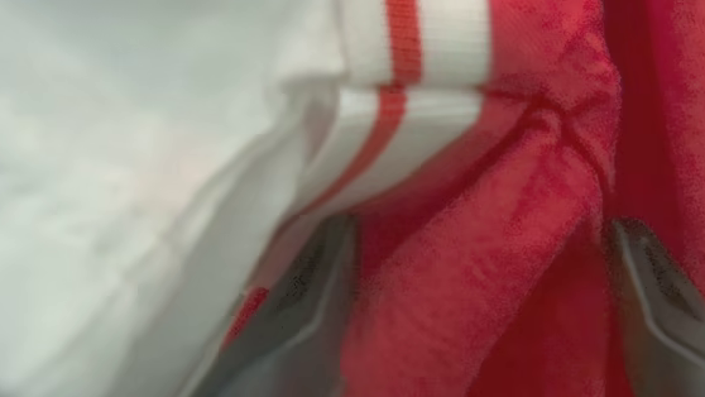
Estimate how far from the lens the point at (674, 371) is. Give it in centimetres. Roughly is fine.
Approximately 7 cm.
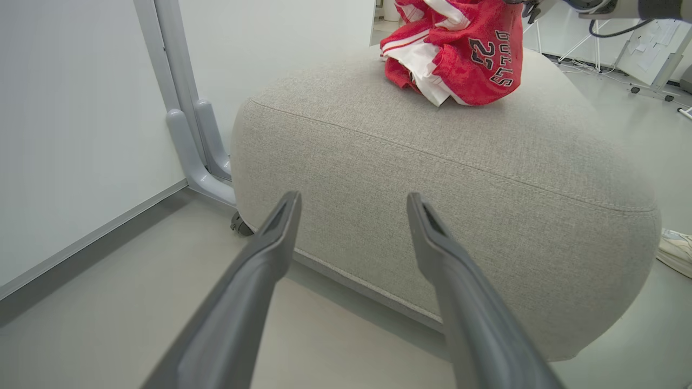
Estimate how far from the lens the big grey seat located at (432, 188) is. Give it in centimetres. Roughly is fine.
Approximately 27 cm.
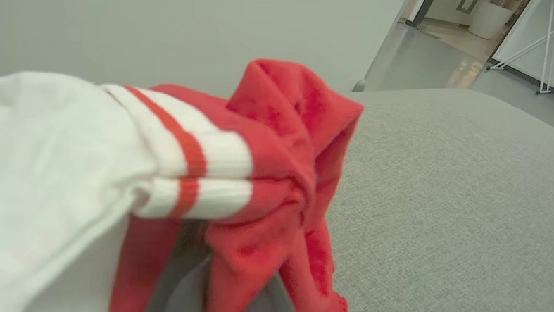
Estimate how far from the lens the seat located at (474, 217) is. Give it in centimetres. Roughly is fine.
Approximately 34 cm.
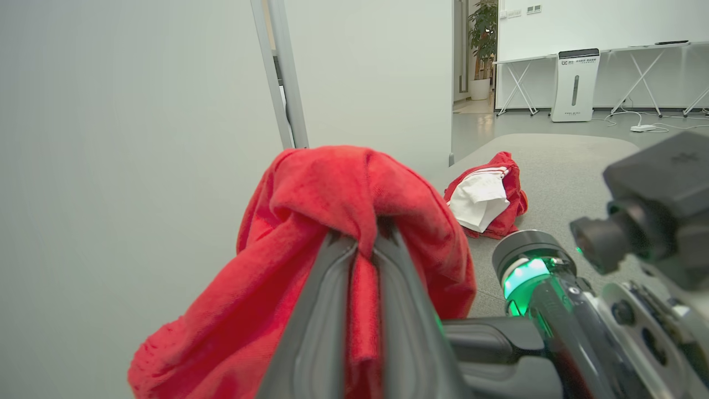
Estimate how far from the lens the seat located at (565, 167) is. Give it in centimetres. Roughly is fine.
Approximately 73 cm.
